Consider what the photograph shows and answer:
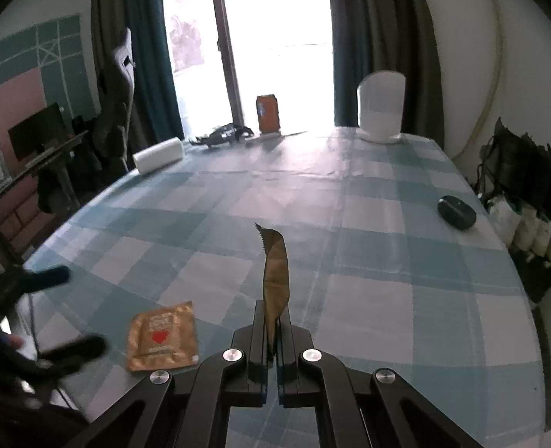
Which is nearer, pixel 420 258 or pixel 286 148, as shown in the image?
pixel 420 258

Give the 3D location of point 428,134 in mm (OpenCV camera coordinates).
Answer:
(850, -521, 1065)

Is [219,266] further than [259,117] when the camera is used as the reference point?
No

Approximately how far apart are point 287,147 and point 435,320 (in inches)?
17.82

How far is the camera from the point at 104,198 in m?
0.439

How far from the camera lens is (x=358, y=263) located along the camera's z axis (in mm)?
210

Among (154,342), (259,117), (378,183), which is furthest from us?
(259,117)

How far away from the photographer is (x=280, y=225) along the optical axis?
0.890ft

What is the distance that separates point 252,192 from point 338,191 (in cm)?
12.3

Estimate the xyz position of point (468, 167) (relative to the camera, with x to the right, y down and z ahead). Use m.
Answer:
(1.176, -0.382, 1.063)

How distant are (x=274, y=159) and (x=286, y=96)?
1296mm

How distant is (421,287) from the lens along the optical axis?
6.89 inches

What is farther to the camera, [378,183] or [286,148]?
[286,148]

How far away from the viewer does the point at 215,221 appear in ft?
0.967

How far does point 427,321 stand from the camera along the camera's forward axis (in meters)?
0.148

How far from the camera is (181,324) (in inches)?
6.68

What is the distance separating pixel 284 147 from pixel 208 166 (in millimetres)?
169

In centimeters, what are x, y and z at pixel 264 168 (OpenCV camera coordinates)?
(-2.0, -10.1, 42.2)

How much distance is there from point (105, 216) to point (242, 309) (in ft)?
1.161

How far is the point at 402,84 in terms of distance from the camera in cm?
41.0

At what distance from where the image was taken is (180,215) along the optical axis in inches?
12.57

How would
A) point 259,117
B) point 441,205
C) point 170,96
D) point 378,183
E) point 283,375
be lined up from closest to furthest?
point 283,375
point 441,205
point 378,183
point 259,117
point 170,96

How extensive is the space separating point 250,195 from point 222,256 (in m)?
0.127
